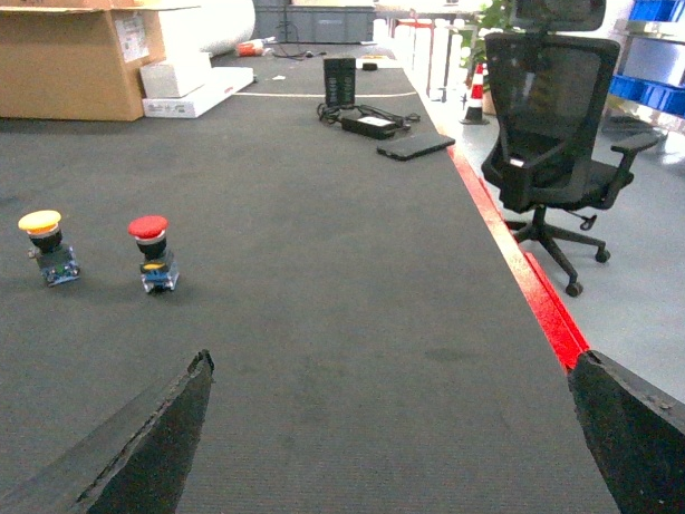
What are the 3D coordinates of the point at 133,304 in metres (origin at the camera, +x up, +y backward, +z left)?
(-0.051, -0.479, 0.223)

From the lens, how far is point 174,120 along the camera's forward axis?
1.146 metres

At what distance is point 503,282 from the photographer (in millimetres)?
524

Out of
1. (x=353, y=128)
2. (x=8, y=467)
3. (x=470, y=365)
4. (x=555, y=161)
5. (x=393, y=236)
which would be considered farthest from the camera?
(x=555, y=161)

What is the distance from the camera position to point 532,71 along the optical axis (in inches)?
61.44

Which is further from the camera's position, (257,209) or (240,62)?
(240,62)

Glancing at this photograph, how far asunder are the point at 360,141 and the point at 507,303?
0.622m

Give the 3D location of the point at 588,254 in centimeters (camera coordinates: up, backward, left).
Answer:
(1.0, -210.0, -116.2)

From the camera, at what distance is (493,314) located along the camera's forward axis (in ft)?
1.537

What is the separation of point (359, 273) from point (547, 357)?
0.224 meters

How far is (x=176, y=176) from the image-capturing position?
822 mm

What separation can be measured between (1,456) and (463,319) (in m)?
0.403

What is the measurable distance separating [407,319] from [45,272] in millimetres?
402

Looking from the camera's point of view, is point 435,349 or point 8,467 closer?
point 8,467

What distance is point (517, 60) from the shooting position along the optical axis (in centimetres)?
157.8

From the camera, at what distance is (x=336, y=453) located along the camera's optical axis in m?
0.326

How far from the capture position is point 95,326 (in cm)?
45.0

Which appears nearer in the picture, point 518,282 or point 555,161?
point 518,282

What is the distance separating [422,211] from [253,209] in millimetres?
261

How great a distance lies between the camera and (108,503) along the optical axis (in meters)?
0.064

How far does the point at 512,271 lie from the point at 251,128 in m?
0.765

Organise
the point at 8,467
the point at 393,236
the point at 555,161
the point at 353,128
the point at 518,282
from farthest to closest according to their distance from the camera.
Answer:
the point at 555,161 > the point at 353,128 > the point at 393,236 > the point at 518,282 > the point at 8,467

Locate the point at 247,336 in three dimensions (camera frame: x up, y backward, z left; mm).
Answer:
(-77, -436, 93)
